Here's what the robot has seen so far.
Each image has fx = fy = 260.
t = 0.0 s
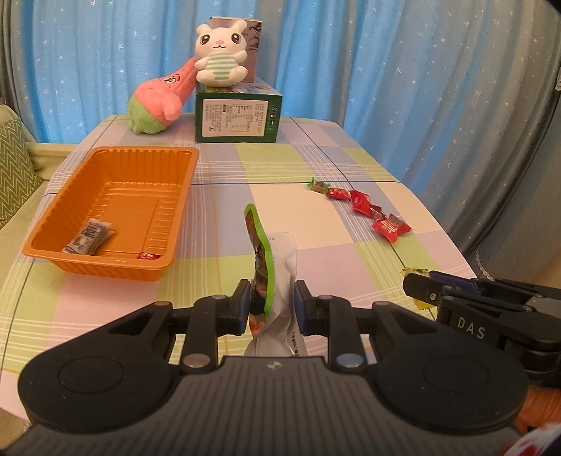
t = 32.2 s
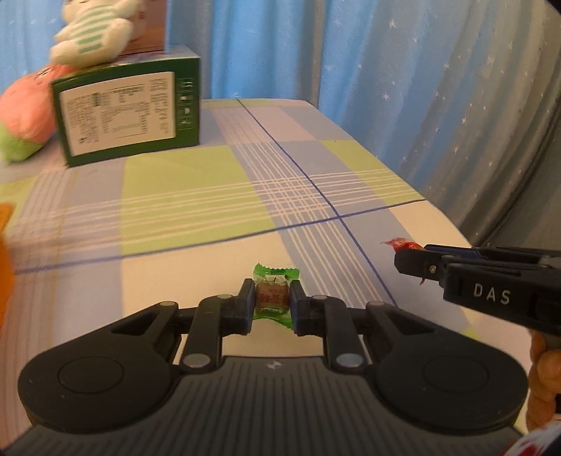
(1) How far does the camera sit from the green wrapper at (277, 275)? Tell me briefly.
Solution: Its depth is about 152 millimeters.
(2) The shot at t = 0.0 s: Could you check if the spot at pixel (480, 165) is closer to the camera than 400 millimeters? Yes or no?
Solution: no
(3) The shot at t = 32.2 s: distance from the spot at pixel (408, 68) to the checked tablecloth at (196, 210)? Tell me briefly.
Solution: Approximately 659 millimeters.
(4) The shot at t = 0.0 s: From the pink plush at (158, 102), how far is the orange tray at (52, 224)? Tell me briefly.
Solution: It's about 413 millimeters.
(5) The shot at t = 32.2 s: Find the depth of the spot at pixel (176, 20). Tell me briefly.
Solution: Depth: 408 millimeters.
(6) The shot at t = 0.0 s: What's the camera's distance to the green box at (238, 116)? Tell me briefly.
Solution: 588 millimeters.
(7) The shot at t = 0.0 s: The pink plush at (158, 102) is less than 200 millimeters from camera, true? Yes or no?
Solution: no
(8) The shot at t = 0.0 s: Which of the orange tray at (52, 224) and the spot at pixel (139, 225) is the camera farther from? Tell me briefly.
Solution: That's the spot at pixel (139, 225).
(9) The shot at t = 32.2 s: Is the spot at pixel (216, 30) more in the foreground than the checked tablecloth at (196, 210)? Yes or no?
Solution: no
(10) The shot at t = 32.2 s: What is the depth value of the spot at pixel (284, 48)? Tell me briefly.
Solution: 548 millimeters, roughly.
